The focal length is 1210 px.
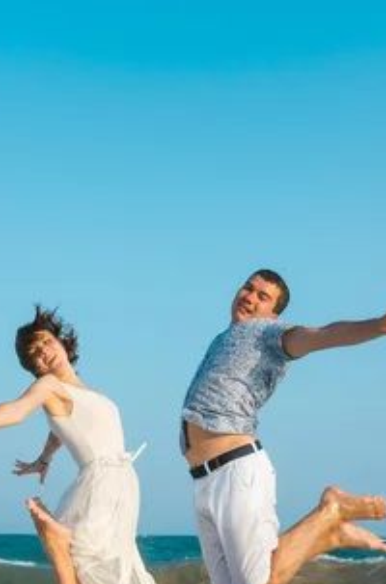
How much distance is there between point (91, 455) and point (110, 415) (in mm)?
255

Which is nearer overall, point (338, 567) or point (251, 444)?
point (251, 444)

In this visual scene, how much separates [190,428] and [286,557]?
0.80 metres

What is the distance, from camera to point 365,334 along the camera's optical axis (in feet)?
17.9

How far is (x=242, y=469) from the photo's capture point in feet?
19.6

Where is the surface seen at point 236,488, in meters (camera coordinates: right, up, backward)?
(0.22, -0.98, -5.97)

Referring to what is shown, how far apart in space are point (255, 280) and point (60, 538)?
5.42ft

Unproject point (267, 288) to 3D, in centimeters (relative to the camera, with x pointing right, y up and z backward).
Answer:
(38, 2, -615)

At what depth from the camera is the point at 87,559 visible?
20.8ft

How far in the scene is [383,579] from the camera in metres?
20.9

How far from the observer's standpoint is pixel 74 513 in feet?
21.3

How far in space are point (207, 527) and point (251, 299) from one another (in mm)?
1184

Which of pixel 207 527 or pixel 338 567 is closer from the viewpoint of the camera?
pixel 207 527

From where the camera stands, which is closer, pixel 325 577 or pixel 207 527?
pixel 207 527

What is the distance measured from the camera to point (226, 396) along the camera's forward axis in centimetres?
599

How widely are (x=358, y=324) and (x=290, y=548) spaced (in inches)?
49.1

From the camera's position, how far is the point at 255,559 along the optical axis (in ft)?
19.5

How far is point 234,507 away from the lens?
5959 millimetres

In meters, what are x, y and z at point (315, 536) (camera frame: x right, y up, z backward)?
(0.62, -1.23, -6.04)

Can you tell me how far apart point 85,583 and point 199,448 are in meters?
0.97

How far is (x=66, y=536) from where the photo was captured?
6158mm
